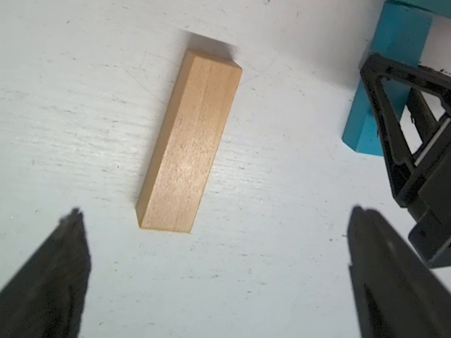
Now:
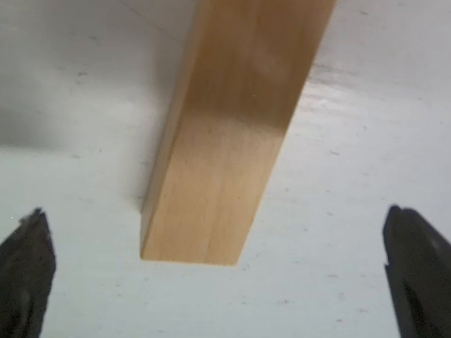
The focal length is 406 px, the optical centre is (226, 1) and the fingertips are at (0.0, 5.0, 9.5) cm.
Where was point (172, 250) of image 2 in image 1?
[156, 223]
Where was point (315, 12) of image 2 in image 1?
[229, 88]
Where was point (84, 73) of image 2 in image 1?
[116, 121]
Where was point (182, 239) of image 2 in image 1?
[161, 216]
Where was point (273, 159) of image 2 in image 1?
[209, 171]
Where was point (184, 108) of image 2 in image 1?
[166, 140]
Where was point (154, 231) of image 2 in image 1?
[148, 211]
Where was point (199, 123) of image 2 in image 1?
[173, 148]
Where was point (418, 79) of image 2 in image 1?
[282, 124]
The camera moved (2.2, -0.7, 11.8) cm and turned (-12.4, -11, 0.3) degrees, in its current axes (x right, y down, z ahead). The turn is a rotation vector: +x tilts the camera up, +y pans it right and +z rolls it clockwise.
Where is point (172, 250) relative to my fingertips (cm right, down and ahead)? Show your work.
Same point in image 1: (156, 223)
Lens distortion: small
With the camera's turn undone = (156, 223) rotated by (12.4, 11, -0.3) degrees = (238, 117)
Parallax in y = 117 - 250 = -133 px
Pixels from centre = 117 - 1 = 116 px
Depth = (focal length × move down - pixels from centre × move ahead) / parallax = (406 × (-0.7) - 116 × 11.8) / (-133) = (-284.2 - 1368.8) / (-133) = -1653 / (-133) = 12.4 cm
Right of the camera ≈ -1.6 cm
Down from the camera ≈ 7.1 cm
Offset = (right, down, depth) - fingertips = (-1.6, 7.1, 12.4) - (0.0, 5.0, 9.5) = (-1.6, 2.1, 2.9) cm
Between the fingers? no
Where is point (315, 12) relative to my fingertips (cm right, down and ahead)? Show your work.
Same point in image 1: (229, 88)
Lens distortion: small, but non-square pixels can throw off triangulation
Depth by eye ≈ 9.5 cm
Right of the camera = (x - centre x) × depth / focal length = (315 - 226) × 9.5 / 406 = 2.1 cm
Down from the camera = (y - centre y) × depth / focal length = (12 - 1) × 9.5 / 406 = 0.3 cm
Offset = (right, down, depth) - fingertips = (2.1, 0.3, 9.5) - (0.0, 5.0, 9.5) = (2.1, -4.7, 0.0) cm
Between the fingers? no
